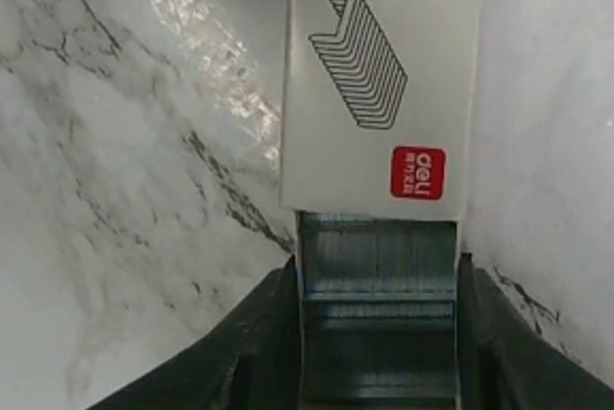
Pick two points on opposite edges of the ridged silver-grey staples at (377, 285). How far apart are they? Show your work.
Actual size: about 3.3 cm
Edges: (377, 219), (377, 406)
Size in pixels = 406 - 219 = 187 px
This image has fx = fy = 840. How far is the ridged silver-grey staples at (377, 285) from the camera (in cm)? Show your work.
Distance from the camera = focal length * actual size / size in pixels = 840 * 3.3 / 187 = 14.8 cm
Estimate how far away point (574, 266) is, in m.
0.151
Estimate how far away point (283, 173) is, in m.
0.137
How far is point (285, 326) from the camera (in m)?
0.126
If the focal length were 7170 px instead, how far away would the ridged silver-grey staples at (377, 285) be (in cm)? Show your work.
Distance from the camera = focal length * actual size / size in pixels = 7170 * 3.3 / 187 = 126.5 cm
